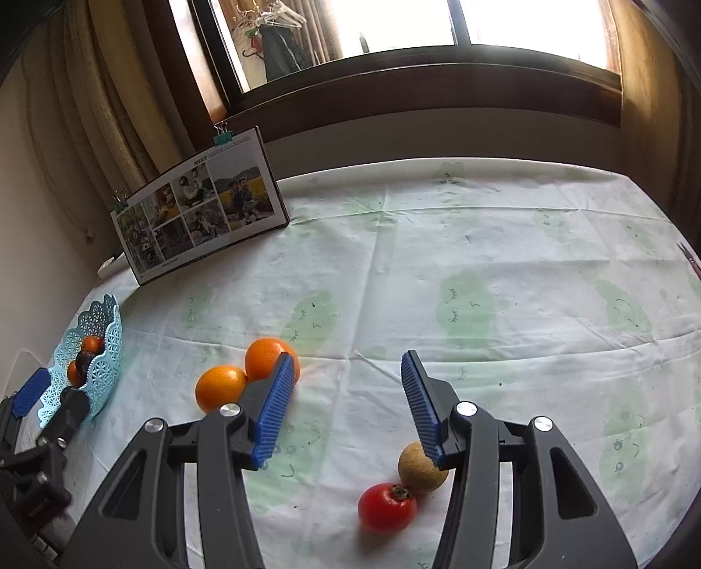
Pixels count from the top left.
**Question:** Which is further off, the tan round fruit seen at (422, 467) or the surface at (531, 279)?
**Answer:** the surface at (531, 279)

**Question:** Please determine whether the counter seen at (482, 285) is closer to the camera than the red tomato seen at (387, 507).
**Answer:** nope

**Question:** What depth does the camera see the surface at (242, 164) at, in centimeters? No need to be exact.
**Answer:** about 30 centimeters

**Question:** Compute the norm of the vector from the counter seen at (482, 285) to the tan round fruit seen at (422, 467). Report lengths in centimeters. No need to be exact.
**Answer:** about 15 centimeters

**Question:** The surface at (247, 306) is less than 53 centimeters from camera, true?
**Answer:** yep

